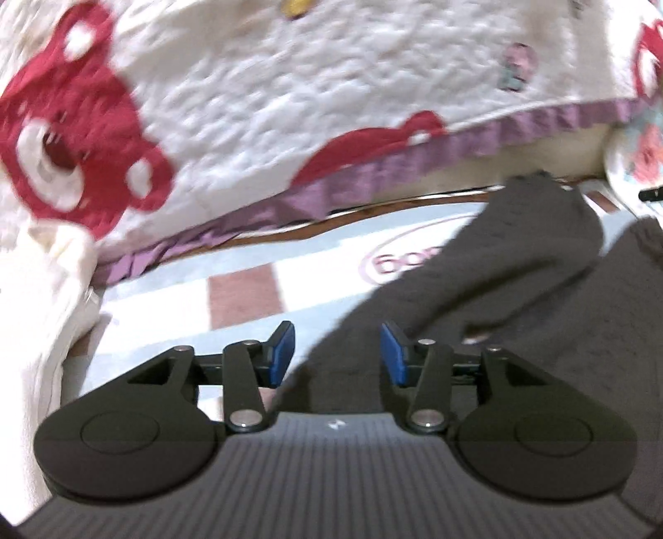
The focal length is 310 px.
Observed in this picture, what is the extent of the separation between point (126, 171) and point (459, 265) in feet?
1.088

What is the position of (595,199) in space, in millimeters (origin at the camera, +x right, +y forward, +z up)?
(489, 423, 112)

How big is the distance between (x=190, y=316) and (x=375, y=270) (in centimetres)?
18.2

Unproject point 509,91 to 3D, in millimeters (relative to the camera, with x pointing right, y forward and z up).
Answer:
(230, 318, 220)

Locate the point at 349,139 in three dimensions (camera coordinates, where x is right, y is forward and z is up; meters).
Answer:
(0.015, 0.311, 0.125)

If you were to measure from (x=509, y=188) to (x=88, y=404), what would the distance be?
49.6cm

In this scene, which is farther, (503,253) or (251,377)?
(503,253)

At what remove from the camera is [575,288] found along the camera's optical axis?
26.6 centimetres

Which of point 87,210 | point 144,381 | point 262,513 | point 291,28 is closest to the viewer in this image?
point 262,513

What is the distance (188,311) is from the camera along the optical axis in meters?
0.265

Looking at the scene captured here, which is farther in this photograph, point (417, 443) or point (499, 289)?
point (499, 289)

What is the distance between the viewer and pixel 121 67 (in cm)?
18.9

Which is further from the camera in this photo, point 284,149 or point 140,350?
point 284,149

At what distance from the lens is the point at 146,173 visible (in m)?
0.263

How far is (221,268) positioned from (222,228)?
0.177 feet

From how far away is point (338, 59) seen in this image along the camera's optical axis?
0.834ft

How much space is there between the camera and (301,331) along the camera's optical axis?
25.3 cm

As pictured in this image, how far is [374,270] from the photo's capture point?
0.304 m

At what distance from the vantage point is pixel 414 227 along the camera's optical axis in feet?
1.154

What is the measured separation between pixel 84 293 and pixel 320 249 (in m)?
0.245

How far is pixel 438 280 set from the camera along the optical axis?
24.6 centimetres

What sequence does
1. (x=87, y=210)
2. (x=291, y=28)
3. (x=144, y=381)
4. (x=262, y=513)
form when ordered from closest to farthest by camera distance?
1. (x=262, y=513)
2. (x=144, y=381)
3. (x=291, y=28)
4. (x=87, y=210)

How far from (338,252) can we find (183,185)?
17.5cm
